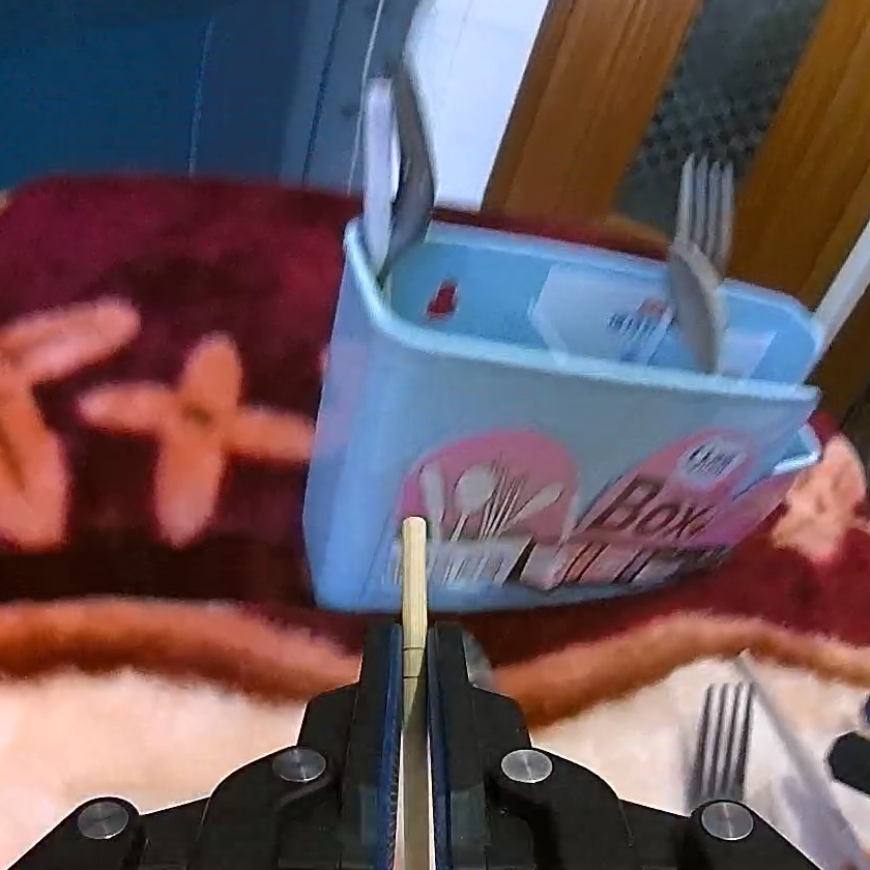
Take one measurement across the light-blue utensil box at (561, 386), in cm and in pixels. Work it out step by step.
True size ≈ 12.3 cm
Edges: (560, 602), (563, 242)
Size in pixels = √((563 − 560)² + (602 − 242)²) = 360 px
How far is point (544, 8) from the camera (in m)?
1.131
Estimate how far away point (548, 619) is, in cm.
22.3
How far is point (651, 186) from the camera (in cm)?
128.0
